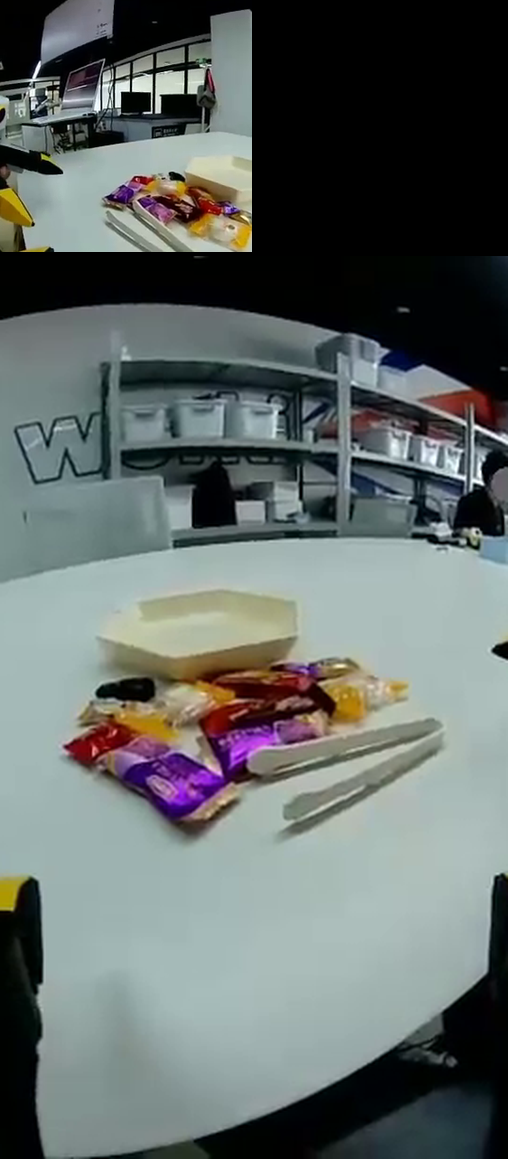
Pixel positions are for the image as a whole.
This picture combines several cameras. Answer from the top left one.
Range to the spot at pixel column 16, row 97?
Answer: 4858 mm
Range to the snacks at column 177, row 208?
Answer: 230 mm
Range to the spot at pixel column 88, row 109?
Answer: 808 mm
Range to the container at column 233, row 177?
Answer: 355 mm
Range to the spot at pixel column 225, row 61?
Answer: 2474 mm
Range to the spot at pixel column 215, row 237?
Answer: 172 mm
